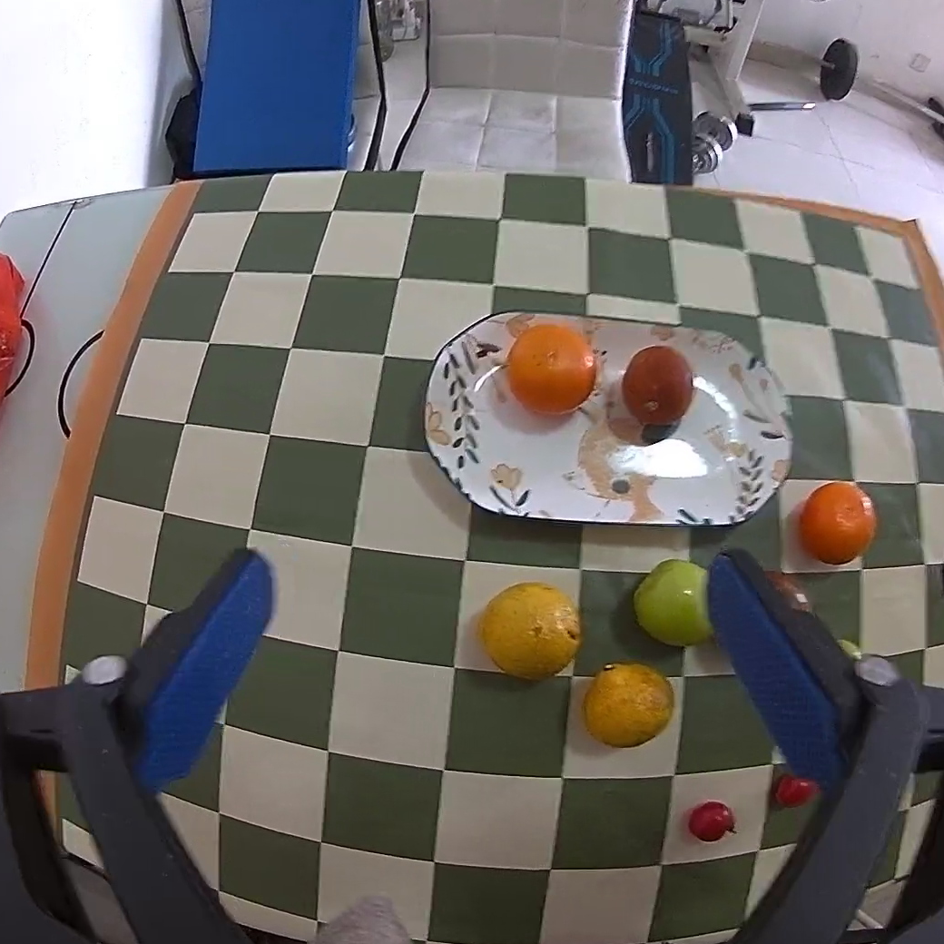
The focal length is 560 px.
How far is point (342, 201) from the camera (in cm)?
49.7
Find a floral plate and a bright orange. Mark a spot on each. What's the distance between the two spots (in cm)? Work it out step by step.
Floral plate: pixel (584, 467), depth ≈ 38.6 cm
Bright orange: pixel (549, 364), depth ≈ 36.5 cm
Gap in the image plane ≈ 7.6 cm
Depth gap = 38.6 - 36.5 = 2.1 cm
Total distance = √(gap in the image plane² + depth gap²) = √(7.6² + 2.1²) = 7.9 cm
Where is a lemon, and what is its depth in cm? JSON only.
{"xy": [528, 626], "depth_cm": 29.5}
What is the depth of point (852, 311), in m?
0.457
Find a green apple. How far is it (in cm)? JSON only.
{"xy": [670, 602], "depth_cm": 31.0}
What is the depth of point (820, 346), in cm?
43.9
